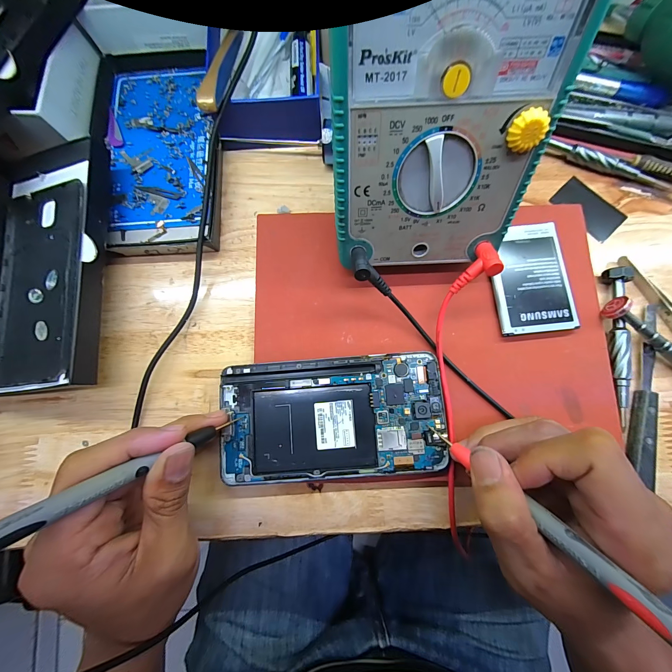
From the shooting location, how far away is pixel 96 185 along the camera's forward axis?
209 mm

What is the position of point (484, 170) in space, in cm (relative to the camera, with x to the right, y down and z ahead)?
(7.7, -8.6, 15.5)

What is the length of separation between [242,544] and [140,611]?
0.573 feet

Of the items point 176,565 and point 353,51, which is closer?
point 353,51

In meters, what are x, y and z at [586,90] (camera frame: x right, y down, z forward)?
(0.198, -0.194, 0.235)

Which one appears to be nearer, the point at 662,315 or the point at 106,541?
the point at 106,541

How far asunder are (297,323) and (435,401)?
10.8 centimetres

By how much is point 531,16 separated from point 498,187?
0.06 meters

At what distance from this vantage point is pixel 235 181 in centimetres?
24.4

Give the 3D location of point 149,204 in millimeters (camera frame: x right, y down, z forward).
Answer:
(-146, -103, 234)

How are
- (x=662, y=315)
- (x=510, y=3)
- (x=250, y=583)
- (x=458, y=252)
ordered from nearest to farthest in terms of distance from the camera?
(x=510, y=3)
(x=458, y=252)
(x=662, y=315)
(x=250, y=583)

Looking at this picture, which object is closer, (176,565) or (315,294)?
(176,565)

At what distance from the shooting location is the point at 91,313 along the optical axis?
0.639 feet

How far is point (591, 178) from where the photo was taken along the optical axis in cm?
23.7

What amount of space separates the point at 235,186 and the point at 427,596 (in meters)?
0.48

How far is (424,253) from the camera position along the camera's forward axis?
0.633 ft

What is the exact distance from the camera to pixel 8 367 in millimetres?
212

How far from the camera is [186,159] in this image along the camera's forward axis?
9.48 inches

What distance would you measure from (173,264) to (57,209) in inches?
3.74

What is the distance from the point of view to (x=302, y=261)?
0.22 meters

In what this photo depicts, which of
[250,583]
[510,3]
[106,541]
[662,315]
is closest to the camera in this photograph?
[510,3]

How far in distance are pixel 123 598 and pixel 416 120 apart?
26.2 centimetres

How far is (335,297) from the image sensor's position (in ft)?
0.71
